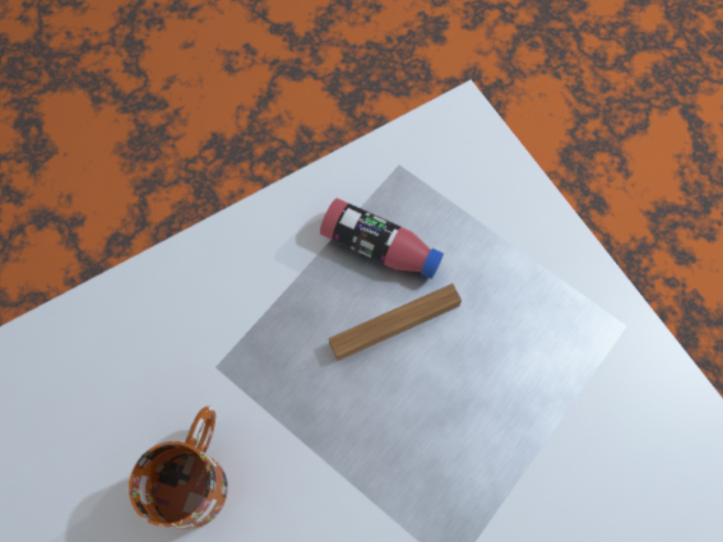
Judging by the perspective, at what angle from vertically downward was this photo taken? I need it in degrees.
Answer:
21
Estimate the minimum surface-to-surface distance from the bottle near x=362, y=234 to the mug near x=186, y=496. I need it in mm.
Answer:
213
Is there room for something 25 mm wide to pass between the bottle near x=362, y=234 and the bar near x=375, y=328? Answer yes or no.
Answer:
no
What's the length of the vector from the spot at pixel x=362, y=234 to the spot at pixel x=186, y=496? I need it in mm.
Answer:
308
